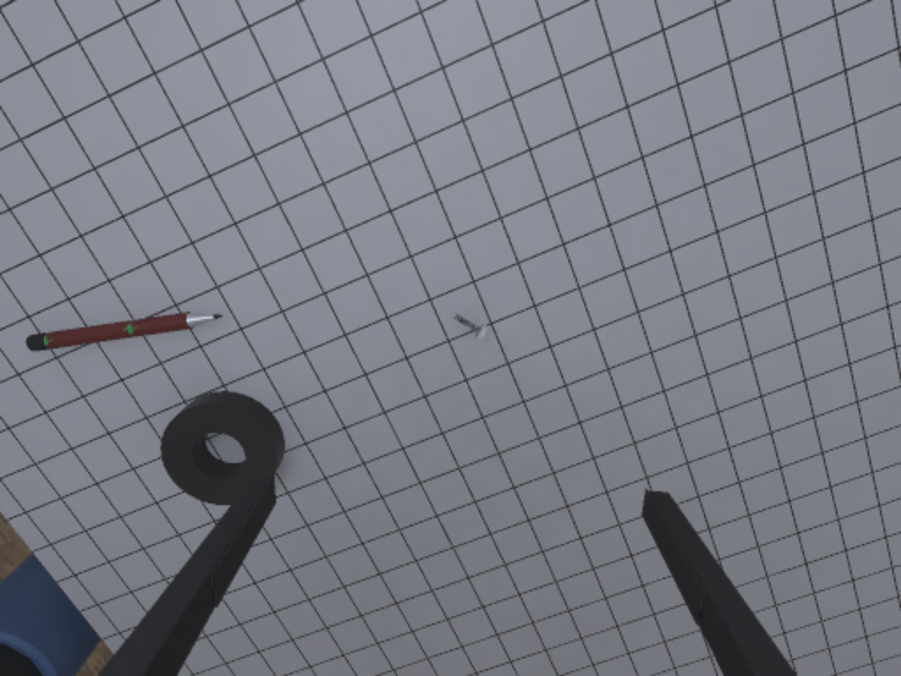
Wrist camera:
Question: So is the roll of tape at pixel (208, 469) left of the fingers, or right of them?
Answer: Left for the roll of tape.

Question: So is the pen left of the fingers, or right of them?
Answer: Left for the pen.

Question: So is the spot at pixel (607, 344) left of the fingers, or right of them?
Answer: Right for the spot at pixel (607, 344).

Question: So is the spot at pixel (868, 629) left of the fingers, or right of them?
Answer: Right for the spot at pixel (868, 629).

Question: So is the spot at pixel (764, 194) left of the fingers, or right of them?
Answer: Right for the spot at pixel (764, 194).

